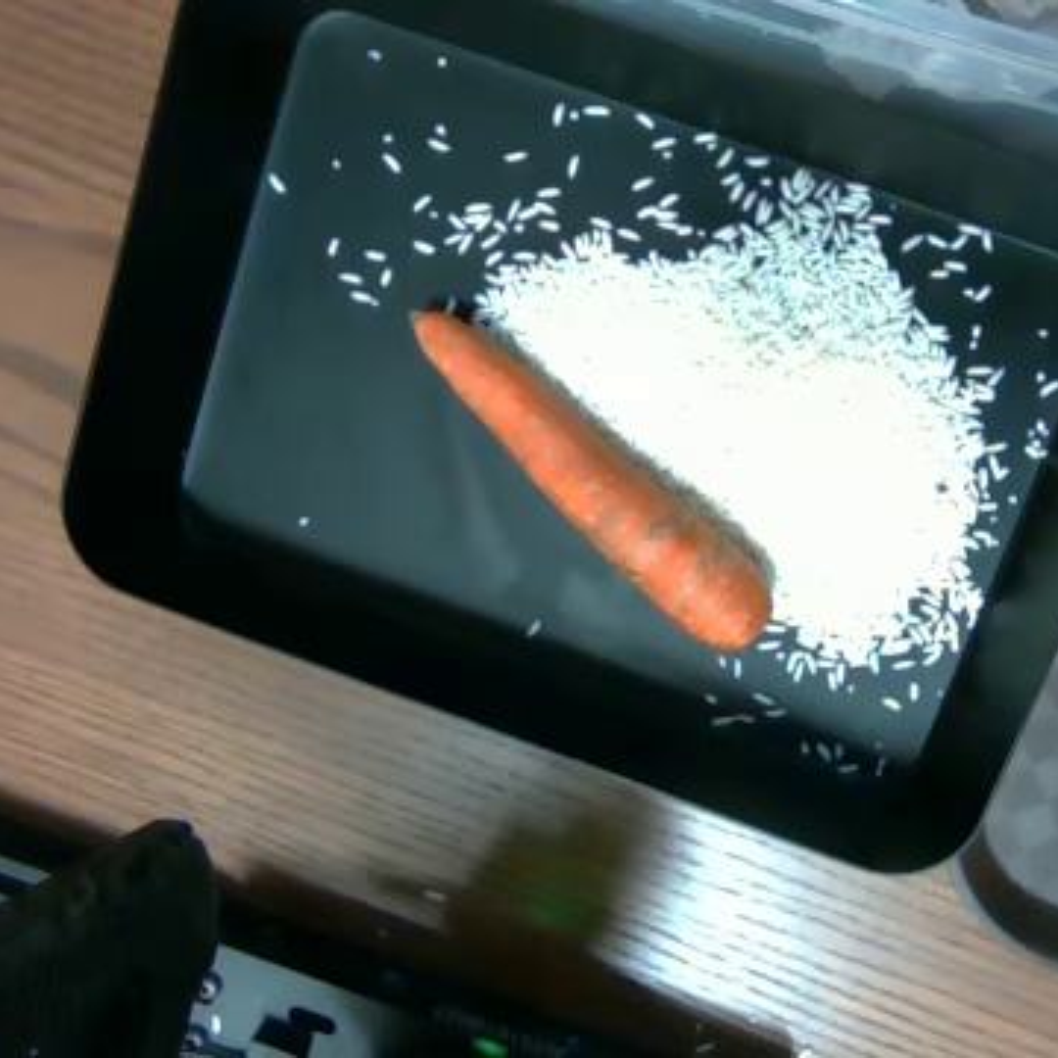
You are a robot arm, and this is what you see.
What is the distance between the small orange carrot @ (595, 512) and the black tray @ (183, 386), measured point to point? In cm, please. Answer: Approximately 13.5 cm
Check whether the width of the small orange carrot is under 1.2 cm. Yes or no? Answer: No
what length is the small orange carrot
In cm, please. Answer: Approximately 13.4 cm
